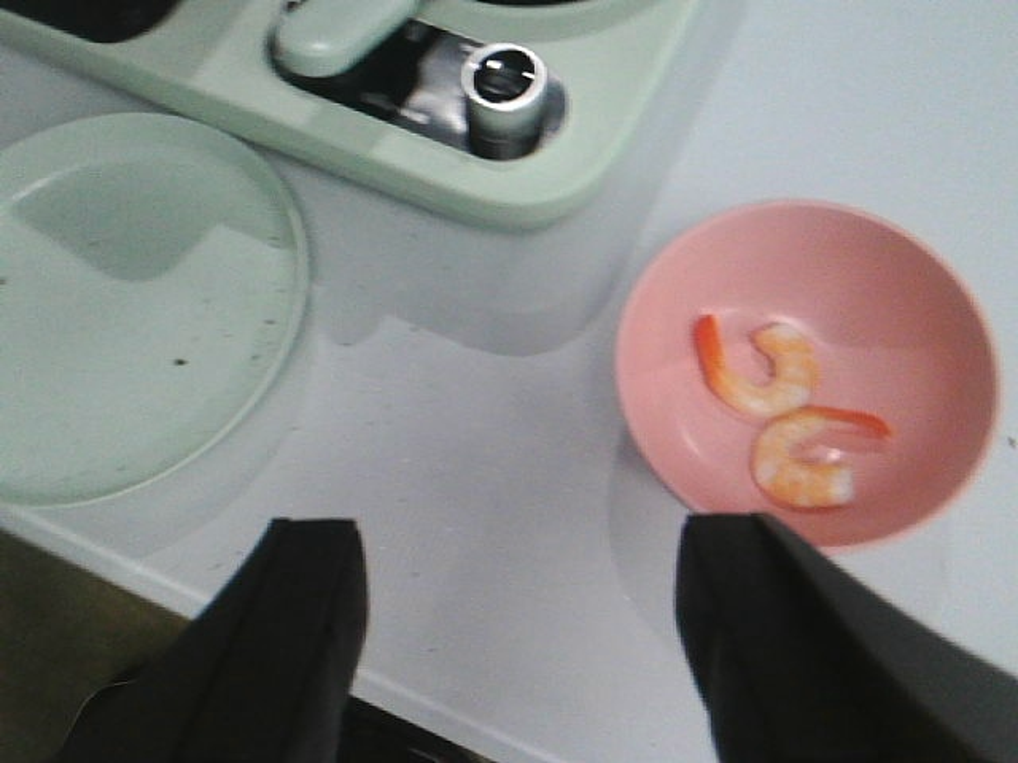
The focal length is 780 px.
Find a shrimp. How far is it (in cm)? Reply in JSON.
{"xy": [800, 484], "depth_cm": 30.5}
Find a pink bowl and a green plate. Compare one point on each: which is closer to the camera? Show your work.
Pink bowl: at (896, 329), depth ≈ 31.3 cm
Green plate: at (153, 245), depth ≈ 36.7 cm
Compare the depths: 31.3 < 36.7
Closer: pink bowl
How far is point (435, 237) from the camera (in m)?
0.369
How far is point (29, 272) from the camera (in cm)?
36.4
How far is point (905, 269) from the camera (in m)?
0.300
